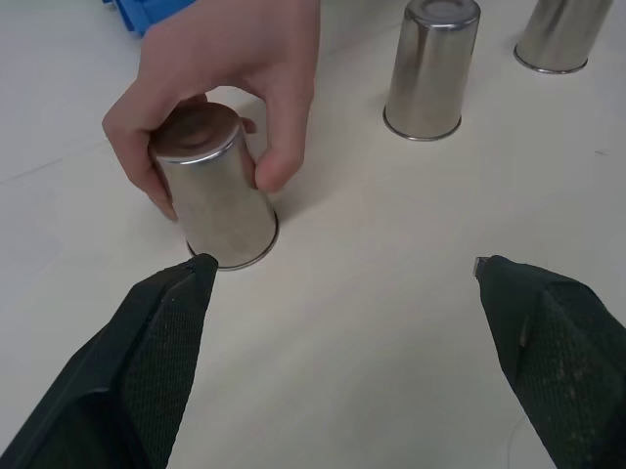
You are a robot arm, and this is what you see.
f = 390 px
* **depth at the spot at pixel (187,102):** 210mm.
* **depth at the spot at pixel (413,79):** 265mm.
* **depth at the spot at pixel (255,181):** 216mm.
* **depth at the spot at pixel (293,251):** 240mm.
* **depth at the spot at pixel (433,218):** 246mm.
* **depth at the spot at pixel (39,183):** 293mm.
